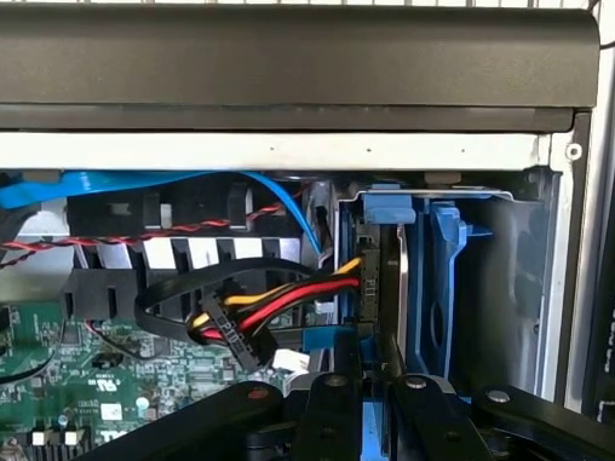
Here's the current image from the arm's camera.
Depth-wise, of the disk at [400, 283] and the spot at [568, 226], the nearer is the spot at [568, 226].
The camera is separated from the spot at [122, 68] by 0.136 meters.
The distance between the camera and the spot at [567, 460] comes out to 0.087 meters.
